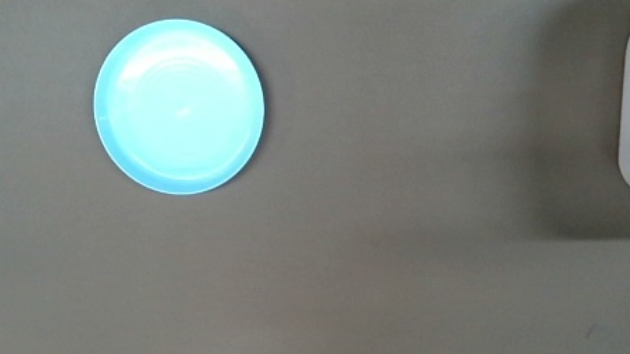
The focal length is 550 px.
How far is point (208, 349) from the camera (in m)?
0.65
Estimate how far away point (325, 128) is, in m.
0.59
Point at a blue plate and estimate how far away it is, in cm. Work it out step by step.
Location: (179, 103)
Endpoints: (179, 20), (179, 194)
Apparent span = 194 − 20 = 174 px
True span ≈ 18.6 cm
Depth = focal length × true span / apparent span = 550 × 18.6 / 174 = 58.8 cm
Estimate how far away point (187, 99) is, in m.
0.59
